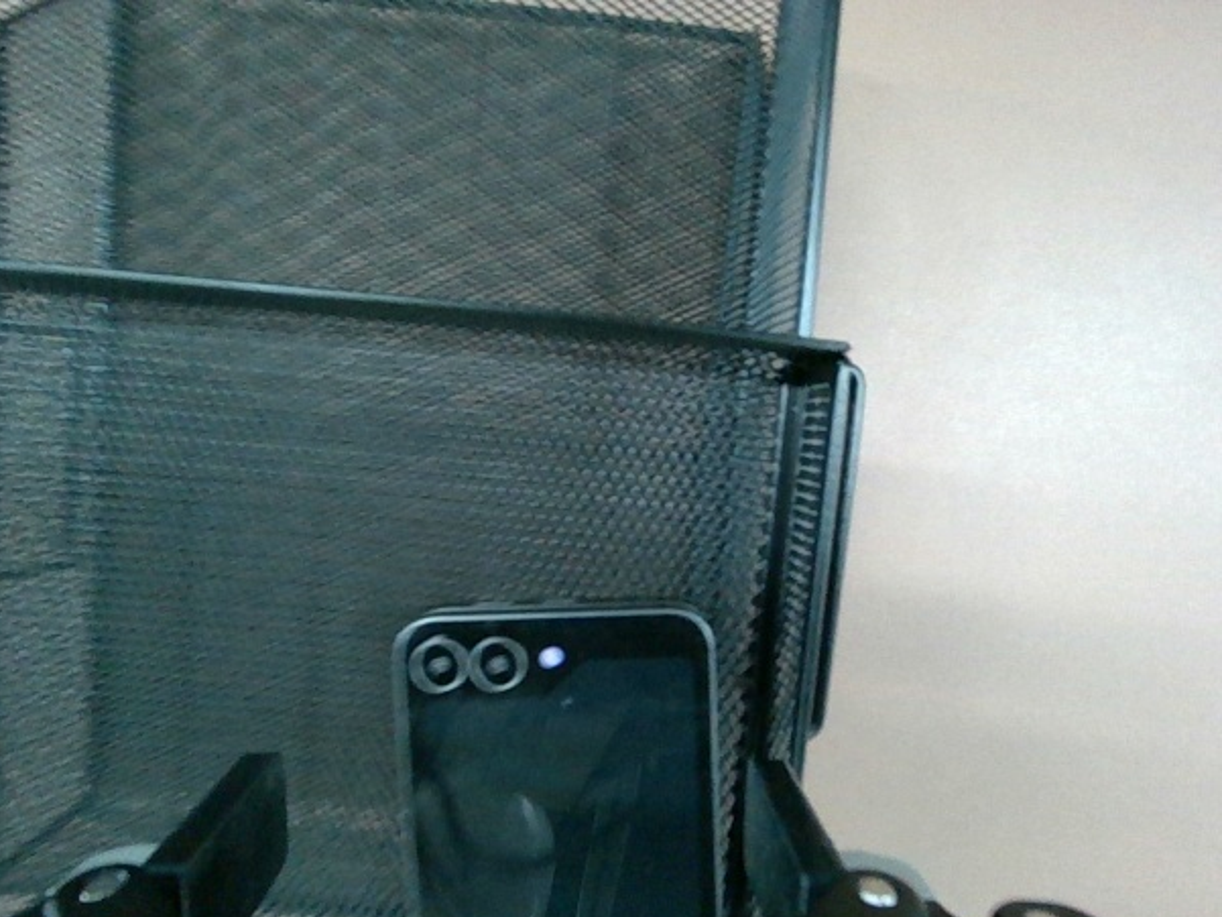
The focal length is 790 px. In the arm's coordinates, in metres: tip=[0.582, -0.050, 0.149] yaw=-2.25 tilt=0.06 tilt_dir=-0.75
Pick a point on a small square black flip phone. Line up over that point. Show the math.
Small square black flip phone: pixel (554, 793)
Spot straight below the gripper: (527, 754)
Error right in the picture ≈ 0.006 m
Error up in the picture ≈ -0.008 m
Picture right, in the arm's axes = (cos(yaw), sin(yaw)) = (cos(-2.25), sin(-2.25)) = (-0.628, -0.778)
Picture up, in the arm's axes = (-sin(yaw), cos(yaw)) = (0.778, -0.628)
Move = error right × picture right + error up × picture up = 0.006 × (-0.628, -0.778) + (-0.008) × (0.778, -0.628) = (-0.010, 0.000) m
Goal = tip + move = (0.582, -0.050) + (-0.010, 0.000) = (0.572, -0.050) m
Distance to move = √((-0.010)² + 0.000²) = 0.010 m
Lined up already (within 0.02 m)? 0.010 < 0.02, so yes
